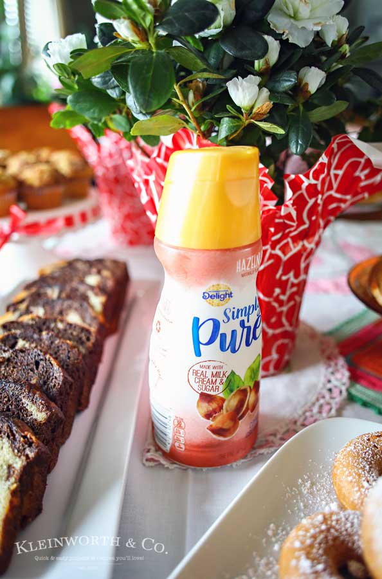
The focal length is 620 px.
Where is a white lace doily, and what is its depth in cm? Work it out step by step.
Location: (290, 395)
Endpoints: (147, 465), (344, 361)
Apparent span = sqrt((344 - 147)**2 + (465 - 361)**2) = 223 px
True span ~ 16.9 cm
Depth = focal length * true span / apparent span = 620 * 16.9 / 223 = 47.0 cm
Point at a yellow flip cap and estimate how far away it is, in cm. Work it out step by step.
Location: (210, 198)
Endpoints: (173, 244), (254, 147)
Apparent span = sqrt((254 - 173)**2 + (244 - 147)**2) = 126 px
True span ~ 7.0 cm
Depth = focal length * true span / apparent span = 620 * 7.0 / 126 = 34.4 cm
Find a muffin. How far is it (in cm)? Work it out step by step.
Location: (72, 172)
Endpoints: (60, 150), (85, 196)
Apparent span = sqrt((85 - 60)**2 + (196 - 150)**2) = 52 px
True span ~ 6.5 cm
Depth = focal length * true span / apparent span = 620 * 6.5 / 52 = 77.5 cm
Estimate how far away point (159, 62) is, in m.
0.33
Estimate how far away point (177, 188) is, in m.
0.34
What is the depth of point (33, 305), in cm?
53.5
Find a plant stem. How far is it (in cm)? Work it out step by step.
Location: (188, 111)
Endpoints: (174, 84), (203, 138)
Apparent span = sqrt((203 - 174)**2 + (138 - 84)**2) = 61 px
True span ~ 3.8 cm
Depth = focal length * true span / apparent span = 620 * 3.8 / 61 = 38.6 cm
